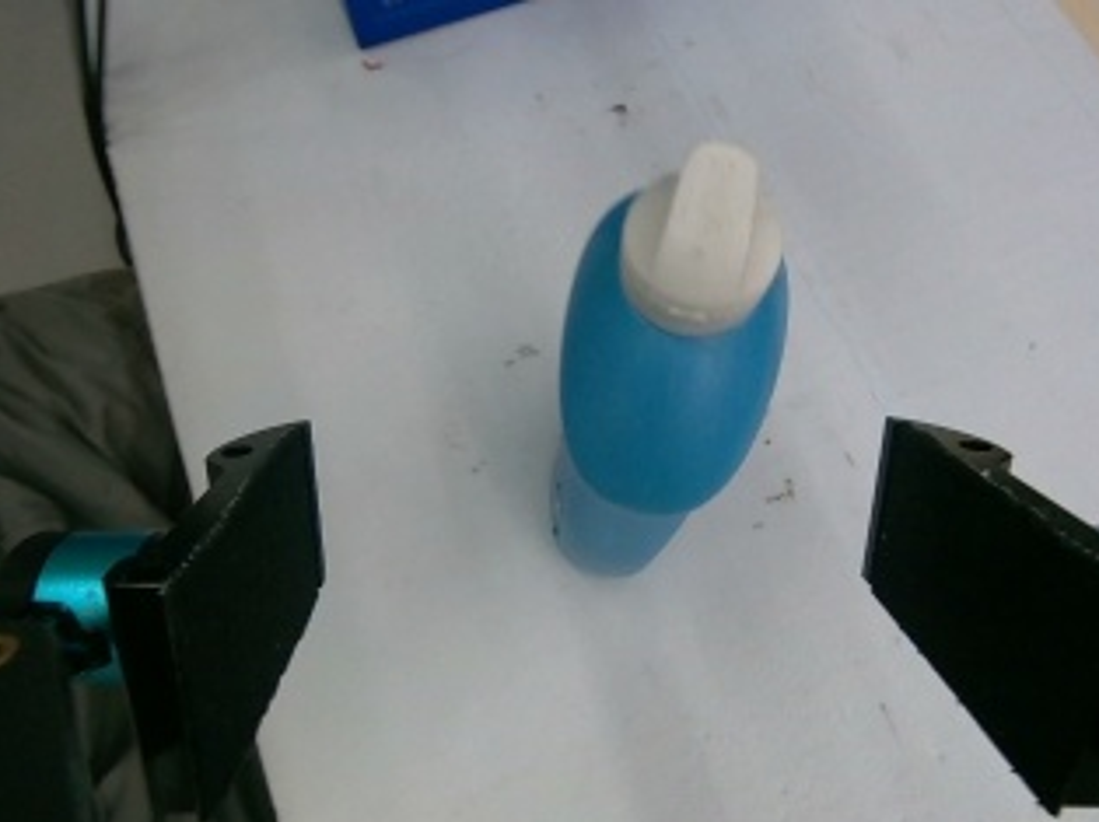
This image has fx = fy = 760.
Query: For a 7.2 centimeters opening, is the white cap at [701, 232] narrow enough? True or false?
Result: true
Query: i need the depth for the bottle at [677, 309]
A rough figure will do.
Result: Relative to the camera, the bottle at [677, 309] sits at a depth of 16 centimeters.
